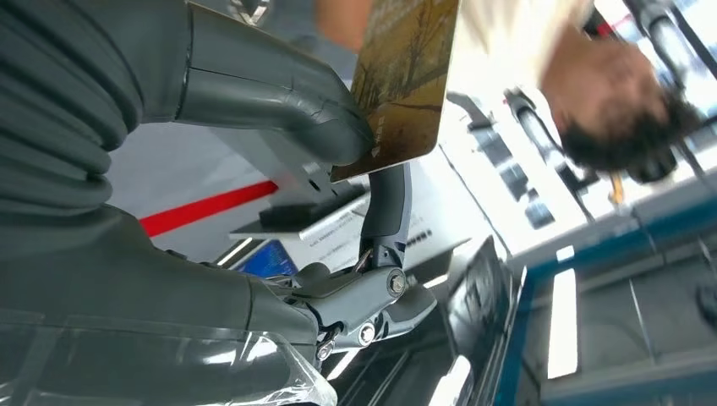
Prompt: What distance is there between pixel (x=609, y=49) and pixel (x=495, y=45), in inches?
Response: About 8.2 inches.

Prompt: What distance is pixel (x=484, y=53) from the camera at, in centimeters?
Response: About 69.5 centimeters.

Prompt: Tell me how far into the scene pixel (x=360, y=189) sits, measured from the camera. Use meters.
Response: About 1.336 meters.

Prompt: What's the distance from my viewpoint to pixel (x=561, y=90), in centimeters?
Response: About 73.3 centimeters.

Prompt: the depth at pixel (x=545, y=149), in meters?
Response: About 1.817 meters.

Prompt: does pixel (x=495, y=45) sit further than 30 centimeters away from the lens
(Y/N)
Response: Y.

